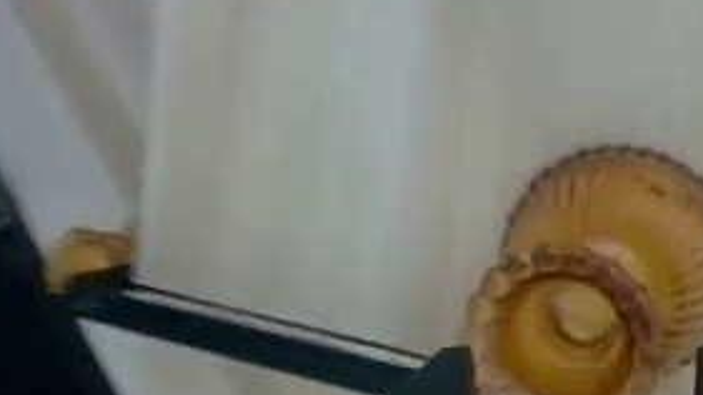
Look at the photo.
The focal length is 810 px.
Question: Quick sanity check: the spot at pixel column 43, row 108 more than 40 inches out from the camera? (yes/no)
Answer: No

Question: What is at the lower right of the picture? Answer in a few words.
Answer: Amber glass-like items with ridged edges

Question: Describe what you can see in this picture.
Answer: The view is blurry and tilted, showing a pale, whitish surface with soft streaks. Amber glass-like items with ridged edges sit at the lower right, and a smaller amber piece is at the left. Dark, narrow parts cross the lower part of the picture, and there is a dark area along the left edge.

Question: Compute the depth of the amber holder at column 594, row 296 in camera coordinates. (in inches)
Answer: 5.9 inches

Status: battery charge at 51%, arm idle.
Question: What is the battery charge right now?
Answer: The battery charge is at 51%.

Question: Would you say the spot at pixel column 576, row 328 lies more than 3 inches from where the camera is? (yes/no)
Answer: Yes

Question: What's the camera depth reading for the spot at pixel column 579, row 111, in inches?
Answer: 9.0 inches

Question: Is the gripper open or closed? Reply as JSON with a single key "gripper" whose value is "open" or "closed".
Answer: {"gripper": "open"}

